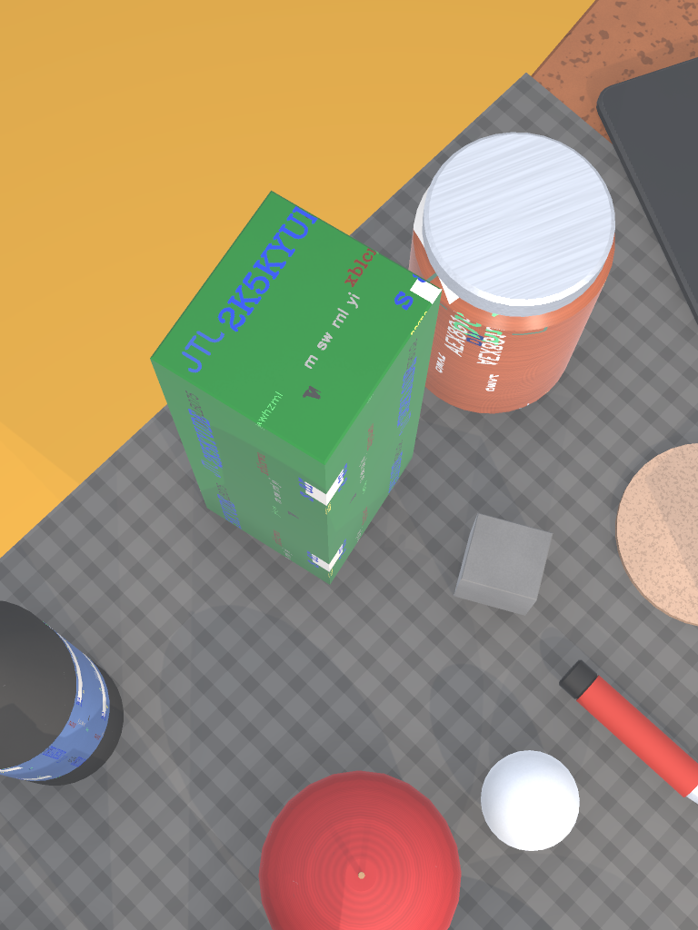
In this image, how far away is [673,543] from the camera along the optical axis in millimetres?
641

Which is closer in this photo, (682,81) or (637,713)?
(637,713)

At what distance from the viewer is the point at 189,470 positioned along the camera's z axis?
2.146ft

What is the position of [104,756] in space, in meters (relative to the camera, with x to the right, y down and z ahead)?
(-0.110, 0.131, 0.604)

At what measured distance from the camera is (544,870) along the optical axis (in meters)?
0.603

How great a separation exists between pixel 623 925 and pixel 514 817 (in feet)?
0.258

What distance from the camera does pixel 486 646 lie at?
631 millimetres

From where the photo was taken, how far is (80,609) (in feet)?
2.082

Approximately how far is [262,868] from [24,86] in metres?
1.244

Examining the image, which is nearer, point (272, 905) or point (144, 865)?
point (272, 905)

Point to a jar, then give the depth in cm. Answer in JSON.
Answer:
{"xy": [511, 266], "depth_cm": 54.0}

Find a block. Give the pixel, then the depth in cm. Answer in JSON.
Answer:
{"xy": [503, 564], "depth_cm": 60.1}

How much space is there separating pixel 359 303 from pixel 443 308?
11.0 centimetres

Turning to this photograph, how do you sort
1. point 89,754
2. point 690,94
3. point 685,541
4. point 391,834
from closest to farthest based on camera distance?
point 391,834
point 89,754
point 685,541
point 690,94

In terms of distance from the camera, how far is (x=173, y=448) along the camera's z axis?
2.156 feet

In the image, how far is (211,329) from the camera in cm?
45.6

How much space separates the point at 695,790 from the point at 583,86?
1.202ft

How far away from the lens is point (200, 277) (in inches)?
59.63

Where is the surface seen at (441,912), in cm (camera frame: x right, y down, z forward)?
(3.7, 17.9, 53.9)
